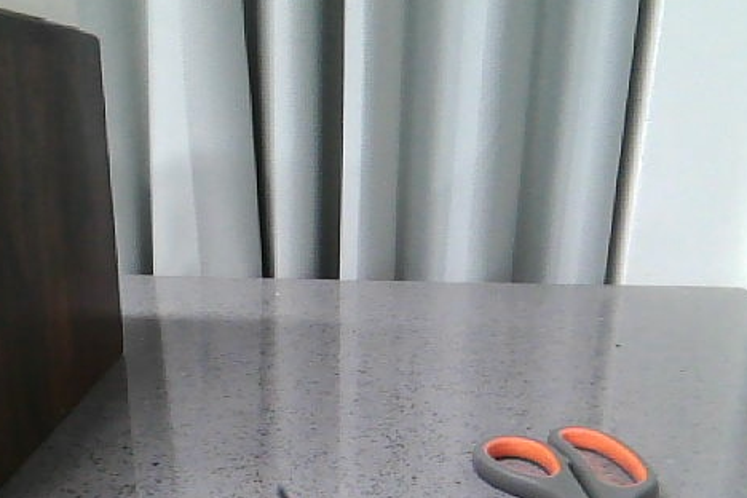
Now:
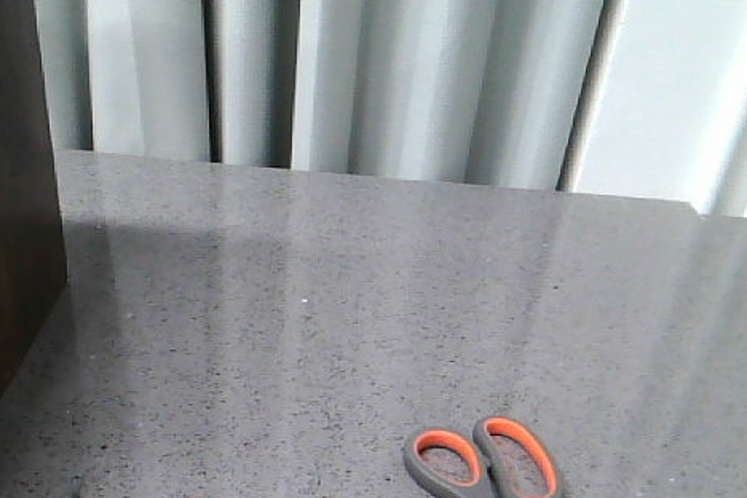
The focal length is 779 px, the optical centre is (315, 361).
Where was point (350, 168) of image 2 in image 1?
[397, 274]
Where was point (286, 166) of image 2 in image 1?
[335, 277]
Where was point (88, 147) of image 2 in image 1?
[148, 270]
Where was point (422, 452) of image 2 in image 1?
[493, 458]
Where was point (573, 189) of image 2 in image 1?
[622, 282]
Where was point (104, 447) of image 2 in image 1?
[156, 464]
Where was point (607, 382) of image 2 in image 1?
[687, 408]
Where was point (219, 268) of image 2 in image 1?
[272, 342]
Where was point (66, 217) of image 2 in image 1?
[125, 314]
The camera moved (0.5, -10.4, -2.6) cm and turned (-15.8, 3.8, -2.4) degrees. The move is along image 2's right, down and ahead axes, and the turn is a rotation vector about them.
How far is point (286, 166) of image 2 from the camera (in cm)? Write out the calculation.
Same point in image 1: (335, 277)
Lens distortion: small
With the camera's turn undone = (335, 277) rotated by (15.8, -3.8, 2.4) degrees = (291, 47)
Disparity in y = 47 − 166 = -119 px
Pixels from centre = 47 − 361 = -314 px
Depth = (focal length × move down − pixels from centre × move ahead) ÷ disparity = (779 × (-10.4) − (-314) × (-2.6)) ÷ (-119) = (-8101.6 − 816.4) ÷ (-119) = -8918 ÷ (-119) = 74.9 cm
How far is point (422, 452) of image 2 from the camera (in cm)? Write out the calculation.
Same point in image 1: (493, 458)
Lens distortion: small
With the camera's turn undone = (493, 458) rotated by (15.8, -3.8, 2.4) degrees = (440, 248)
Disparity in y = 248 − 452 = -204 px
Pixels from centre = 248 − 361 = -113 px
Depth = (focal length × move down − pixels from centre × move ahead) ÷ disparity = (779 × (-10.4) − (-113) × (-2.6)) ÷ (-204) = (-8101.6 − 293.8) ÷ (-204) = -8395.4 ÷ (-204) = 41.2 cm
